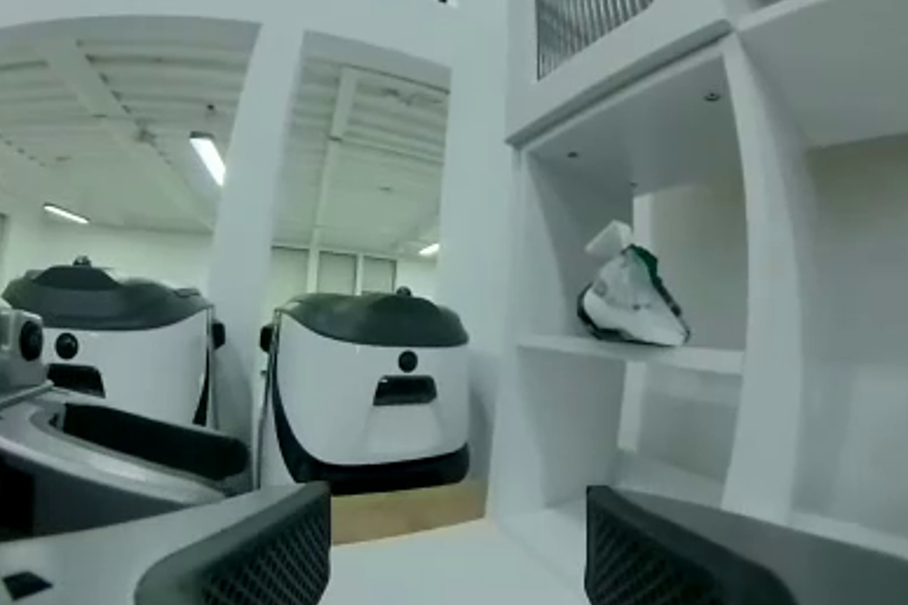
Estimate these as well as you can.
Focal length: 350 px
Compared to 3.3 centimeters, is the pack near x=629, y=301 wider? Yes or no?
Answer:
yes
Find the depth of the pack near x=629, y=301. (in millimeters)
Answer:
around 258 millimeters
